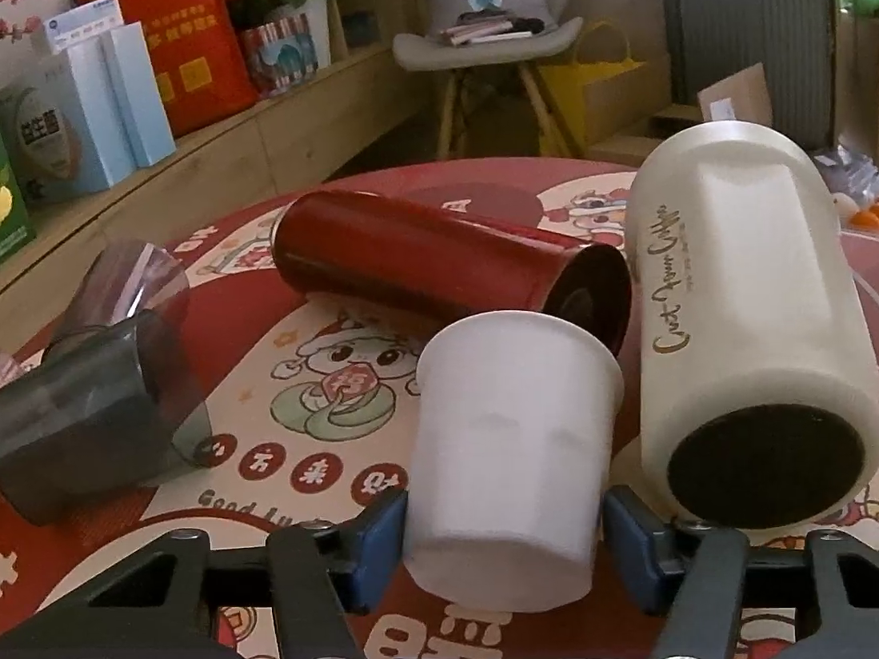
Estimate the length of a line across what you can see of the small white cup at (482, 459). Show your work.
Actual size ≈ 5.1 cm
Edge pixels: (411, 454), (608, 469)
Apparent size = √((608 − 411)² + (469 − 454)²) = 198 px
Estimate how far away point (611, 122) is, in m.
1.336
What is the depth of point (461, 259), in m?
0.226
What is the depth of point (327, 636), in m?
0.063
